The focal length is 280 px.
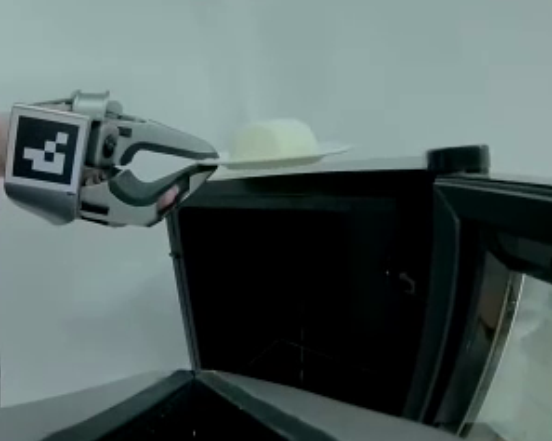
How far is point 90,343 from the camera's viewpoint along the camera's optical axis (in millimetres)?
570

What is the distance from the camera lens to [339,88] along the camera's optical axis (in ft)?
2.381

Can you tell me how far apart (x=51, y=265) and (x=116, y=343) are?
0.924 ft

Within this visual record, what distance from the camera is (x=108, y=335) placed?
611mm

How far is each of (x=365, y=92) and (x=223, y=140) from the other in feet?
1.494

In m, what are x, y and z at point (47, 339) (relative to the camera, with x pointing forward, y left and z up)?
(0.484, 0.529, -0.288)

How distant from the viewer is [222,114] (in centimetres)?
89.4

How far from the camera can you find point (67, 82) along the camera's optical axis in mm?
524

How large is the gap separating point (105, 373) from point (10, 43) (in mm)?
887

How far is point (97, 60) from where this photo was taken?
0.579 meters

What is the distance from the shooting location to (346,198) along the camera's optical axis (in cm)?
24.0

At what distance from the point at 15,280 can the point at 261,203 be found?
23.06 inches

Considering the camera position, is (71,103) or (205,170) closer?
(71,103)

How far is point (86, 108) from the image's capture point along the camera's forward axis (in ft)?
0.605

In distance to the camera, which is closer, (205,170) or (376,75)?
(205,170)

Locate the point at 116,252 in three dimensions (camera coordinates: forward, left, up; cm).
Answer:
(63.0, 40.2, -7.9)

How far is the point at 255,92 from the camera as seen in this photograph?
831 millimetres

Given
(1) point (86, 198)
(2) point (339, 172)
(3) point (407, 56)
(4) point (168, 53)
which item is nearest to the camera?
(1) point (86, 198)

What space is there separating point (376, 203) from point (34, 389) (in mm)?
807

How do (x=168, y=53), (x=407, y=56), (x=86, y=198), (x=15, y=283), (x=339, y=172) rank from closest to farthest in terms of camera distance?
(x=86, y=198)
(x=339, y=172)
(x=15, y=283)
(x=407, y=56)
(x=168, y=53)

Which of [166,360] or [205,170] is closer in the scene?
[205,170]

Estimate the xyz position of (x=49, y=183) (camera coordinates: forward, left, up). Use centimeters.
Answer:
(14.5, 14.7, 2.8)

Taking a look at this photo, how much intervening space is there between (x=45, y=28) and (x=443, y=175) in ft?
2.738
